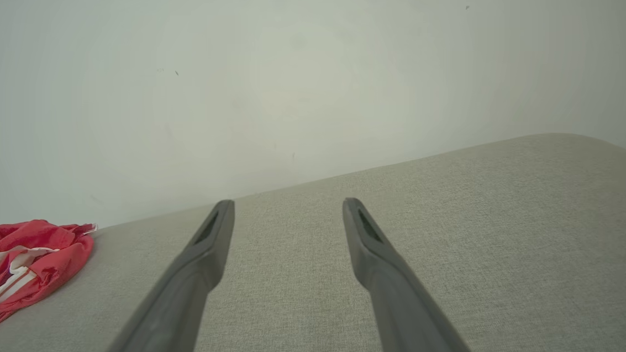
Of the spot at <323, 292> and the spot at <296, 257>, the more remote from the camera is the spot at <296, 257>.
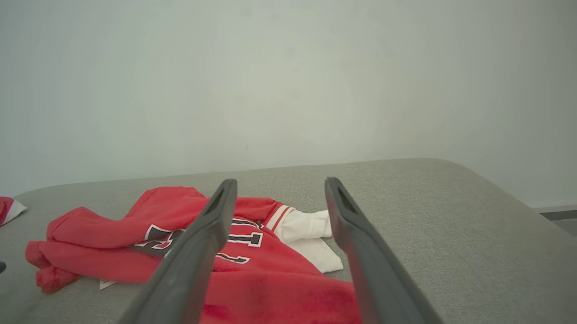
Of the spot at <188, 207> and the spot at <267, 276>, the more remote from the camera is the spot at <188, 207>.
